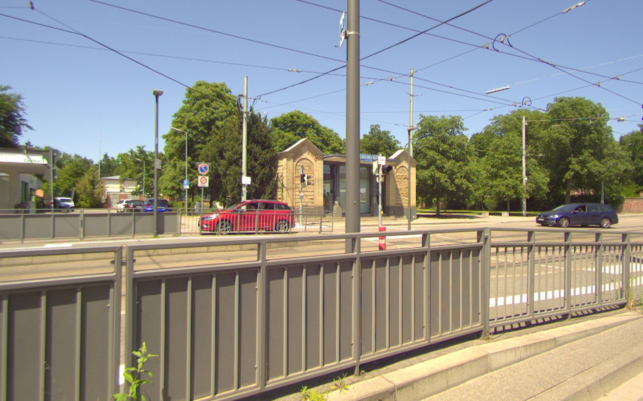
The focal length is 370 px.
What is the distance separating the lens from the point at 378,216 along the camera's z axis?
1097 inches

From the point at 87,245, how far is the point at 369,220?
18.5m

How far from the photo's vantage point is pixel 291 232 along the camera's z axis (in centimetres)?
1403

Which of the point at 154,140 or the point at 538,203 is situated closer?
the point at 154,140

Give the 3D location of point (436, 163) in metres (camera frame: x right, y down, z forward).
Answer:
(9.98, -3.10, 32.26)

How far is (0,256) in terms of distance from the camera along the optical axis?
7875 millimetres

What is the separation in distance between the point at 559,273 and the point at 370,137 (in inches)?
1371

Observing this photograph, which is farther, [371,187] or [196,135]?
[196,135]

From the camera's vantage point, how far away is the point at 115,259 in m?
8.67

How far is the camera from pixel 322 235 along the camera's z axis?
45.8 ft

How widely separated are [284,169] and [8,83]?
70.1 feet

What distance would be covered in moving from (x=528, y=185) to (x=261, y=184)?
30.4 metres

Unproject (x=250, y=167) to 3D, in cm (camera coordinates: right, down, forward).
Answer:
(-458, -203, 2348)

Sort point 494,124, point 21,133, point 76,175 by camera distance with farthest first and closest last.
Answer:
point 76,175 → point 494,124 → point 21,133

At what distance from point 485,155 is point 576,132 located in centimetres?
1394

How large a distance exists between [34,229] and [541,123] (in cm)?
5301

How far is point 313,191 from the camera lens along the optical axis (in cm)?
2509

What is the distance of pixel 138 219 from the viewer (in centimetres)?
1187

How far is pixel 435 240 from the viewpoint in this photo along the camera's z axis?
13.7 m

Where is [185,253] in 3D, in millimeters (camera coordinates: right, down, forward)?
(-3595, 1359, 9656)

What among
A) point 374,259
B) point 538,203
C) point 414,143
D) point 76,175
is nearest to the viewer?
point 374,259

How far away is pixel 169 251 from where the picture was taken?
9783 mm

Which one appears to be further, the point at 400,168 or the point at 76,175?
the point at 76,175
